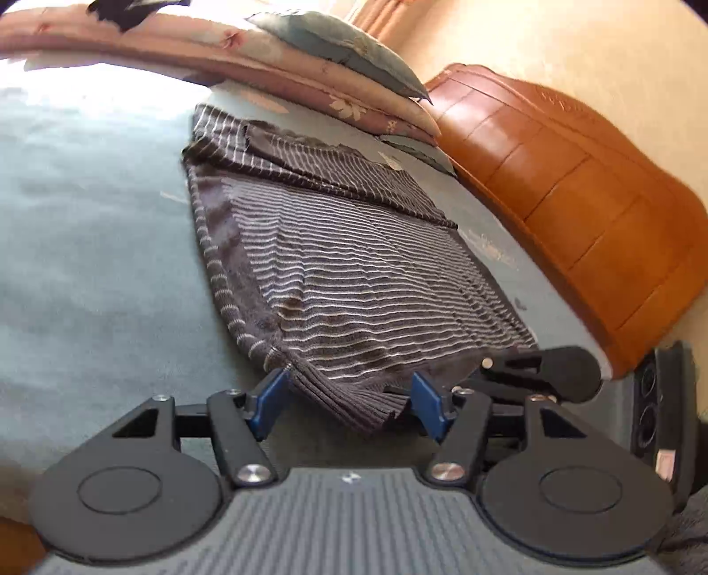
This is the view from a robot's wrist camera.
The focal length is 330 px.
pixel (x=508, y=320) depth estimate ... 501 millimeters
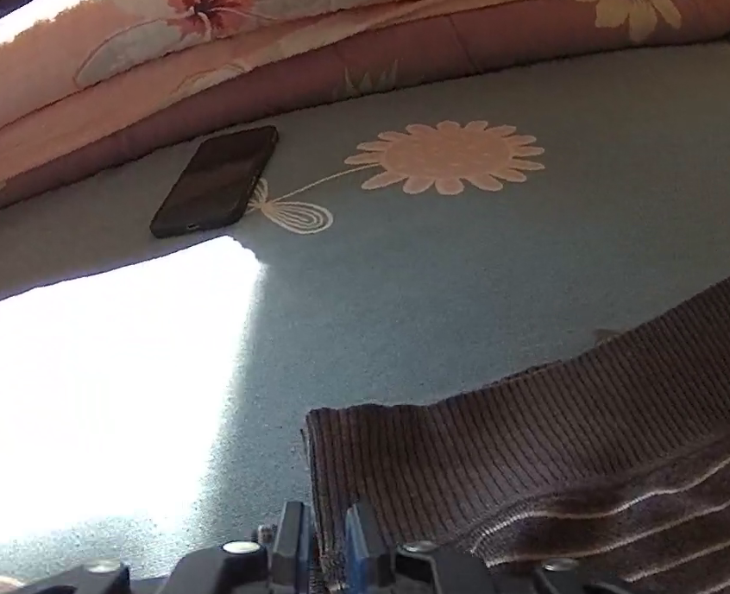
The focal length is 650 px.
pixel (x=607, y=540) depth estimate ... 192 millimeters
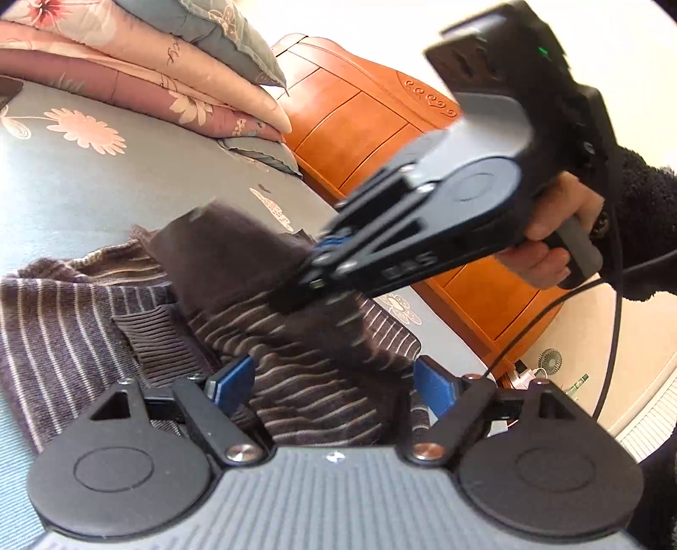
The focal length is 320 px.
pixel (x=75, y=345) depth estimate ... 125 millimeters
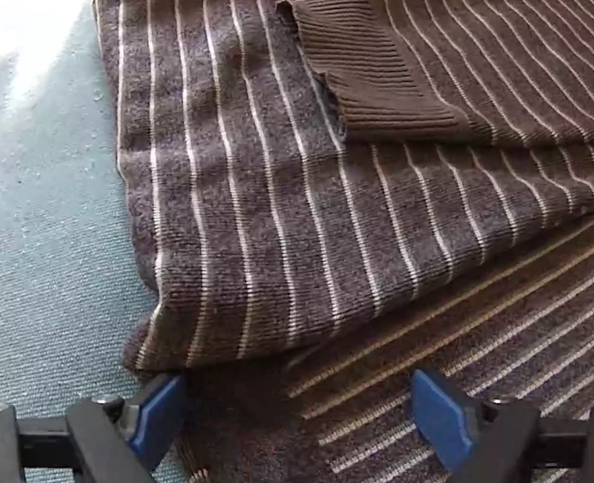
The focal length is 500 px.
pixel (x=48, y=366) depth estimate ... 155 millimeters
